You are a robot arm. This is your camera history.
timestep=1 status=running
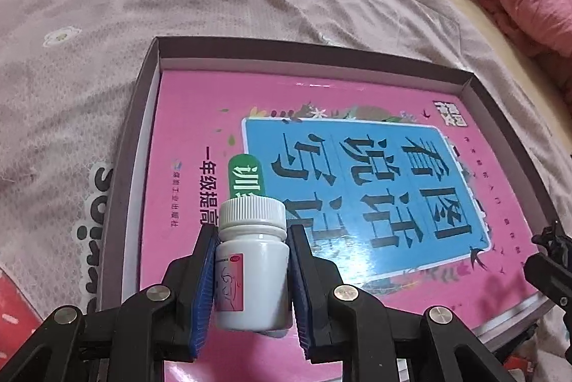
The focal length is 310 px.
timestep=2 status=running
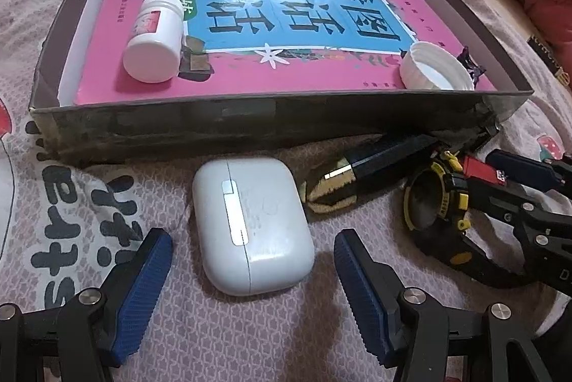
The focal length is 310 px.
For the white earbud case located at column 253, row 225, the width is 42 millimeters.
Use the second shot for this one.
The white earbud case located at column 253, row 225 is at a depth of 113 millimeters.
